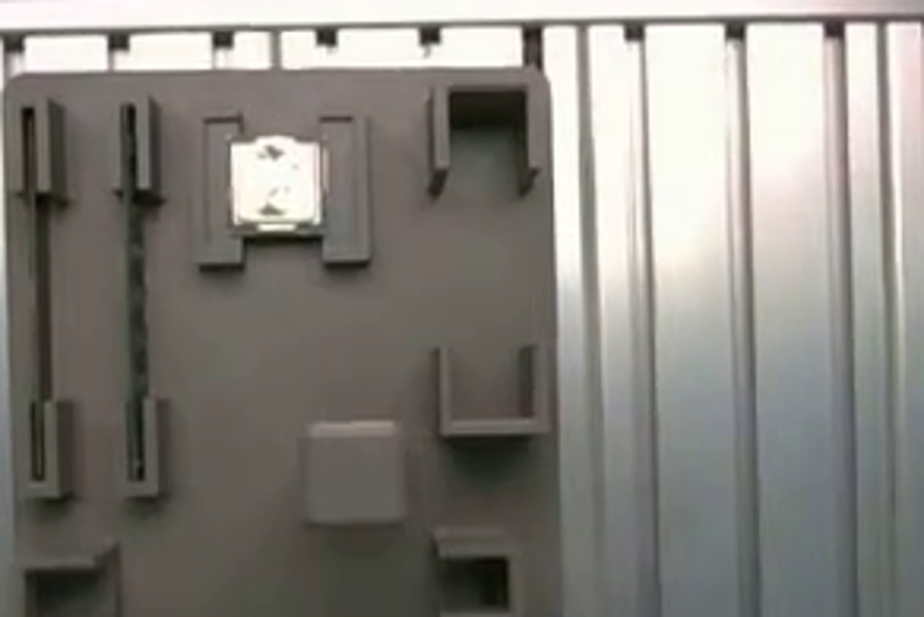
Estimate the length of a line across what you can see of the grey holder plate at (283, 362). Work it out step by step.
Real size ≈ 20.2 cm
Edges: (10, 364), (554, 352)
Apparent size = √((554 − 10)² + (364 − 352)²) = 544 px
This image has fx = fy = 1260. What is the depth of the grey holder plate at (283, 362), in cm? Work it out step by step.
Distance = focal length × real size ÷ apparent size = 1260 × 20.2 ÷ 544 = 46.8 cm
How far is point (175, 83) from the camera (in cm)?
47.0
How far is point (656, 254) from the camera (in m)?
0.49
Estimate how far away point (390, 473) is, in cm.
34.2
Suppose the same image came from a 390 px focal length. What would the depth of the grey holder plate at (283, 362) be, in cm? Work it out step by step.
Distance = focal length × real size ÷ apparent size = 390 × 20.2 ÷ 544 = 14.5 cm
